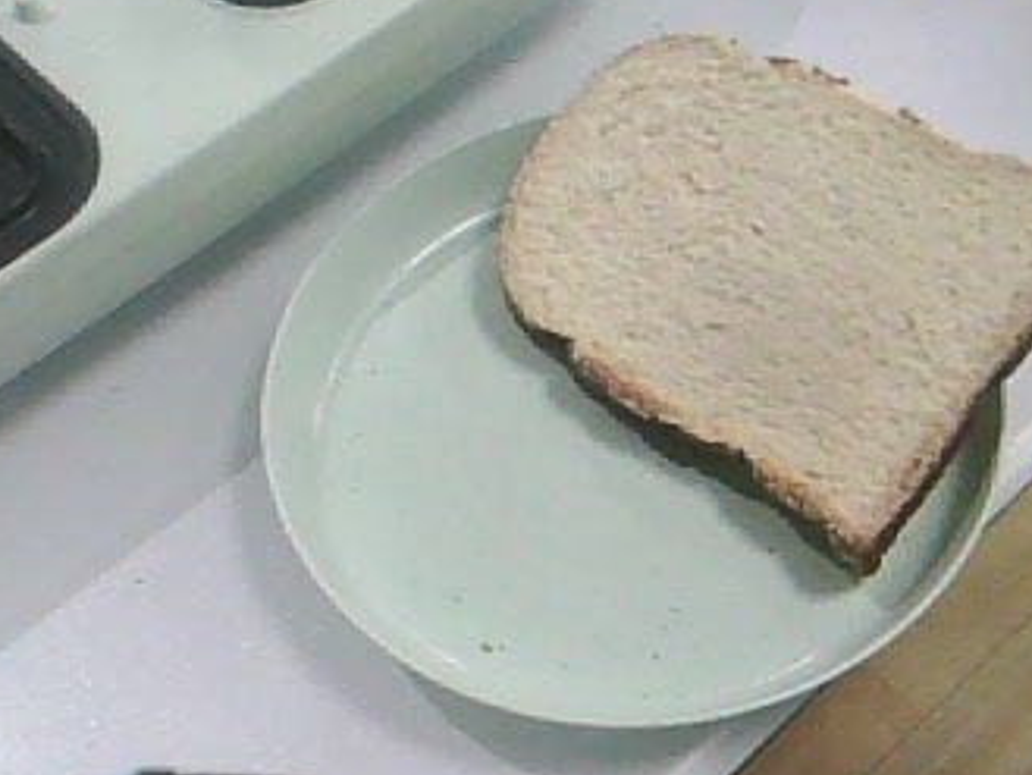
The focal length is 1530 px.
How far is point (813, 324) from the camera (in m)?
0.389
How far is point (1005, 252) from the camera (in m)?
0.383
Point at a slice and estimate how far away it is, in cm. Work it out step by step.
Position in the image: (760, 255)
Opposite edges: (662, 425), (880, 107)
Span in the image = sqrt((880 - 662)^2 + (425 - 107)^2) = 386 px
Real span: about 10.5 cm
Distance = focal length * real span / span in the image = 1530 * 10.5 / 386 = 41.6 cm
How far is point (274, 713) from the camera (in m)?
0.367
